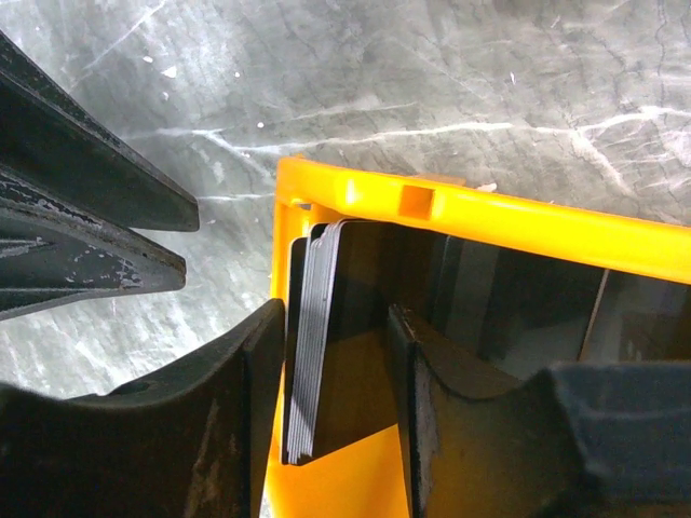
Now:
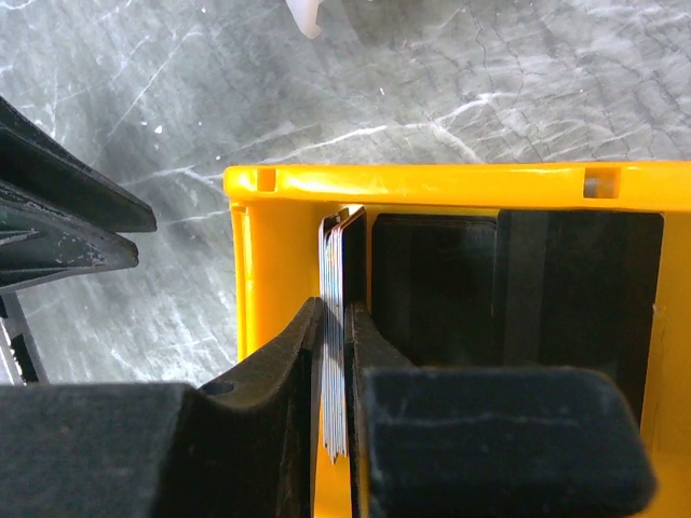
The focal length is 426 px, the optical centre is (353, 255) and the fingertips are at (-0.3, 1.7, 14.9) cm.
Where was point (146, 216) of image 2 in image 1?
[189, 212]
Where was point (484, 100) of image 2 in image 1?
[647, 115]
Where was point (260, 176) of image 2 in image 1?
[404, 196]
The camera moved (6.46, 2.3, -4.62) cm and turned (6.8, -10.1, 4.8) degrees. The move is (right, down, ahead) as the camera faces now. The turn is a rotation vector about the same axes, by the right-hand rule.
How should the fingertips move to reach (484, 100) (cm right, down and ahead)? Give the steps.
Match in image 1: (647, 115)
Lens distortion: small
Corrected for the turn = (647, 115) rotated by (-6.8, 10.1, -4.8) degrees = (747, 123)
Shift in x = 747 - 484 = 263 px
Pixels from centre = 747 - 353 = 394 px
Depth = (focal length * move right - pixels from centre * move ahead) / shift = (426 * 6.46 - 394 * (-4.62)) / 263 = (2751.96 - (-1820.28)) / 263 = 4572.24 / 263 = 17.4 cm
Right of the camera = (x - centre x) * depth / focal length = (484 - 353) * 17.4 / 426 = 5.4 cm
Down from the camera = (y - centre y) * depth / focal length = (100 - 255) * 17.4 / 426 = -6.3 cm
From the fingertips = (right, down, depth) - fingertips = (5.4, -6.3, 17.4) - (-0.3, 1.7, 14.9) = (5.7, -8.0, 2.5) cm
If I closed now, would that point be between the fingertips? no
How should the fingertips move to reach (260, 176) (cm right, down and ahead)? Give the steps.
Match in image 1: (404, 196)
Lens distortion: small
Corrected for the turn = (404, 196) rotated by (-6.8, 10.1, -4.8) degrees = (478, 238)
Shift in x = 478 - 260 = 218 px
Pixels from centre = 478 - 353 = 125 px
Depth = (focal length * move right - pixels from centre * move ahead) / shift = (426 * 6.46 - 125 * (-4.62)) / 218 = (2751.96 - (-577.5)) / 218 = 3329.46 / 218 = 15.3 cm
Right of the camera = (x - centre x) * depth / focal length = (260 - 353) * 15.3 / 426 = -3.3 cm
Down from the camera = (y - centre y) * depth / focal length = (176 - 255) * 15.3 / 426 = -2.8 cm
From the fingertips = (right, down, depth) - fingertips = (-3.3, -2.8, 15.3) - (-0.3, 1.7, 14.9) = (-3.0, -4.5, 0.4) cm
If I closed now, would that point be between the fingertips? no
